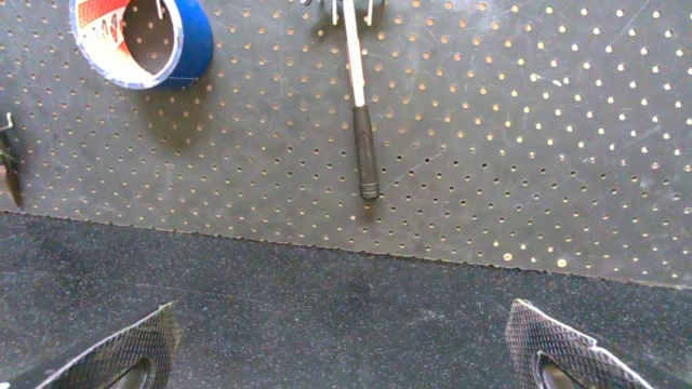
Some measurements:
Q: My hand camera: how far up or down to the hammer located at <357, 97> from my aim, in centimetres?
A: 0.7 cm up
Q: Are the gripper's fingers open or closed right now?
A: The gripper is open, with its two fingers spread wide apart.
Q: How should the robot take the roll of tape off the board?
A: Grip the roll by its rim, lift it clear of its hook, and then pull it away from the board.
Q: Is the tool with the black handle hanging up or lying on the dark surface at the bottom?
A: Hanging up
